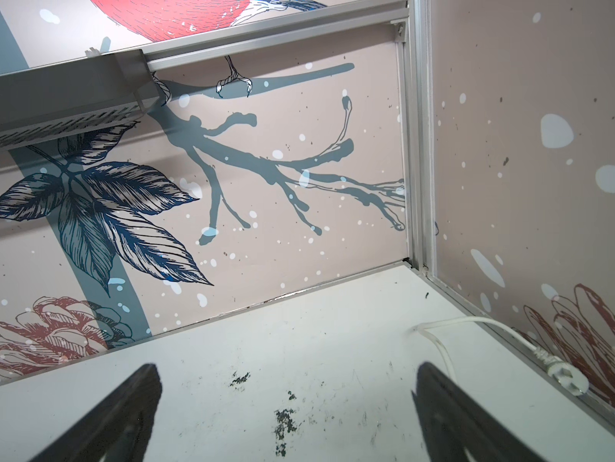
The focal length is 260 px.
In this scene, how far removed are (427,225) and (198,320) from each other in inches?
19.30

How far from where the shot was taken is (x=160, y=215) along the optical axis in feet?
1.470

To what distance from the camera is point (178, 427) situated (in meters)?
0.307

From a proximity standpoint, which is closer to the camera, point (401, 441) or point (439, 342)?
point (401, 441)

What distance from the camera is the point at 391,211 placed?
1.775ft

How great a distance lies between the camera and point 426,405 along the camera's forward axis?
9.1 cm

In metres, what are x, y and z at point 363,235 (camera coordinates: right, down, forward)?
(0.113, 0.008, 0.544)

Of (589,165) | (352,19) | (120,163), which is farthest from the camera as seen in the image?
(120,163)

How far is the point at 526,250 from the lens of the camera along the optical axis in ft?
1.126

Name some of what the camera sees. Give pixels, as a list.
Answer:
- thin white cable (451, 323)

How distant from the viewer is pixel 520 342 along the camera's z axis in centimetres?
36.0

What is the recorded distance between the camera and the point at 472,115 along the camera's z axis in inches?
14.47

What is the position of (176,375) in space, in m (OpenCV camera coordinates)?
(-0.198, 0.203, 0.377)

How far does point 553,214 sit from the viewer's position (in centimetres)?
30.0

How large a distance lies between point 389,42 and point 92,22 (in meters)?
0.456

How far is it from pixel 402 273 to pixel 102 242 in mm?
554

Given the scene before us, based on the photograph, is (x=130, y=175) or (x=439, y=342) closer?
(x=439, y=342)

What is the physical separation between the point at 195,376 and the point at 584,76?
532 millimetres
